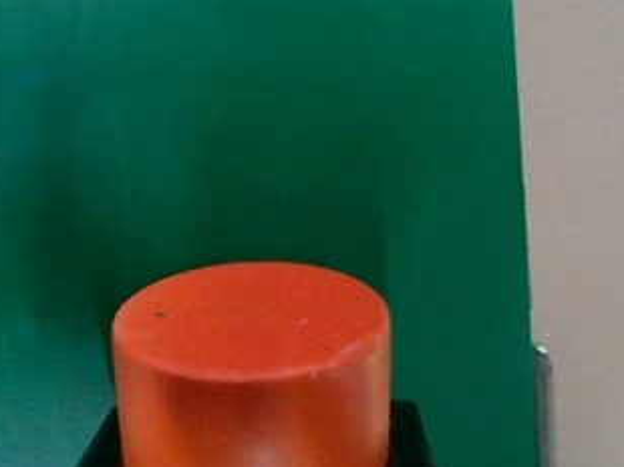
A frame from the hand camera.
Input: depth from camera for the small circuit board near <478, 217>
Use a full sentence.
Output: I can't answer that: there isn't a small circuit board in the photo.
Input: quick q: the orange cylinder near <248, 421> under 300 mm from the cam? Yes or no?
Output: Yes.
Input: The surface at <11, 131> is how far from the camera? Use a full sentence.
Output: The z-distance from the camera to the surface at <11, 131> is 151 mm.
